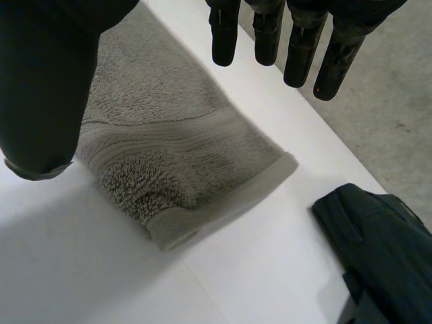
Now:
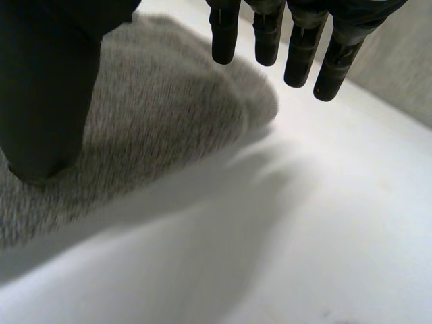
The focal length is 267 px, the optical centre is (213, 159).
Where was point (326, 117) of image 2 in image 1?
[199, 42]
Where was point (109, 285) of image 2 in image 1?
out of view
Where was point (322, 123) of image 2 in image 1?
[192, 45]
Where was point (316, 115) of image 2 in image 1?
[190, 38]
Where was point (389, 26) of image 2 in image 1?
out of view
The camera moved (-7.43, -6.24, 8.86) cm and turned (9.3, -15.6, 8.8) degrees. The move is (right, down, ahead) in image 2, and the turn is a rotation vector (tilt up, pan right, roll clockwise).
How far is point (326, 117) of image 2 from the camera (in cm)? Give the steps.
In image 1: (199, 42)
Lens distortion: small
With the camera's turn undone = (199, 42) rotated by (-9.3, 15.6, -8.8) degrees = (257, 87)
Parallax in x = 257 - 326 = -69 px
Pixels from centre = 257 - 213 = 44 px
Depth = (focal length * move right - pixels from centre * move ahead) / parallax = (267 * (-7.43) - 44 * 8.86) / (-69) = (-1983.81 - 389.84) / (-69) = -2373.65 / (-69) = 34.4 cm
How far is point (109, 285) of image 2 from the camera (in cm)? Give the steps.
In image 1: out of view, so can't triangulate
Depth ≈ 11.1 cm
